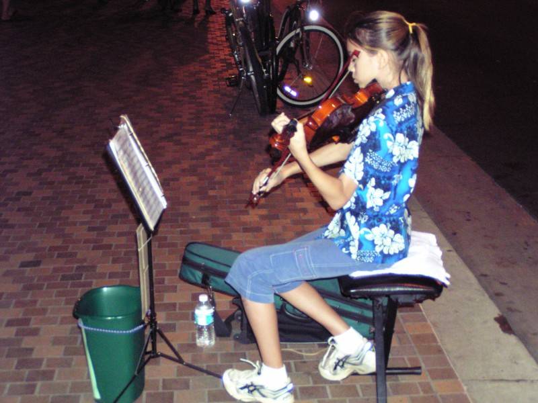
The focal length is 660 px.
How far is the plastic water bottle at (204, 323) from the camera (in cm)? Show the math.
Endpoints: (203, 293), (205, 347)
Real size ≈ 29.7 cm
Size in pixels = √((205 − 203)² + (347 − 293)²) = 54 px
Depth = focal length × real size ÷ size in pixels = 660 × 29.7 ÷ 54 = 363.0 cm
